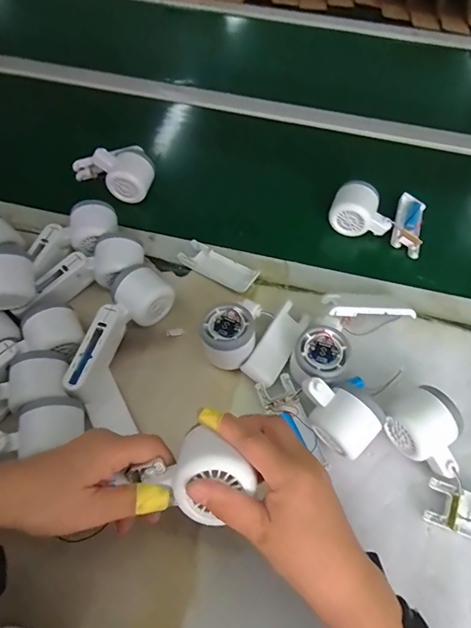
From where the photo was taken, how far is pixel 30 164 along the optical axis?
40.11 inches

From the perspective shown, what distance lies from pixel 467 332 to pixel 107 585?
46.5 centimetres

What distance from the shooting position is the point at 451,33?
0.817m

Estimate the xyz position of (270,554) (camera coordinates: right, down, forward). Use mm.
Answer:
(22, 153, 258)

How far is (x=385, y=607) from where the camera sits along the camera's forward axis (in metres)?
0.253

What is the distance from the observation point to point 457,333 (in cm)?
48.5

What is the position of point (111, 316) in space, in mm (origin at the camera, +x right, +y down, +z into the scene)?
(-135, 3, 440)

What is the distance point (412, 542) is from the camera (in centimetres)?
38.2

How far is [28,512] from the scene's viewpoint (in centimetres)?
25.7

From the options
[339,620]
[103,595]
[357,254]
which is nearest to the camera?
[339,620]

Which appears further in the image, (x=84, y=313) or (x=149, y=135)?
(x=149, y=135)

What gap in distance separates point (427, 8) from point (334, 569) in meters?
1.034

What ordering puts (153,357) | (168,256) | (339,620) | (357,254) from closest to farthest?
(339,620) < (153,357) < (168,256) < (357,254)

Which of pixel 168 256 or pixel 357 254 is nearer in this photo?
pixel 168 256

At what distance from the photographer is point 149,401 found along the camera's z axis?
1.555 ft

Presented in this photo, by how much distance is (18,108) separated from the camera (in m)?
0.865

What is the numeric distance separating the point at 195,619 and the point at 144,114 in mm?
838

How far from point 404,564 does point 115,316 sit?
0.371 m

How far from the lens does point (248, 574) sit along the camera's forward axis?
1.191 ft

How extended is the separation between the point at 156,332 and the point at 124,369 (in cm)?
5.5

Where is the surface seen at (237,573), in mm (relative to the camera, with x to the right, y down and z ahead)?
(2, 232, 363)

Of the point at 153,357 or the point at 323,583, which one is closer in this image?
the point at 323,583

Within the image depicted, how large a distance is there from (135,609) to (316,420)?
0.229 metres
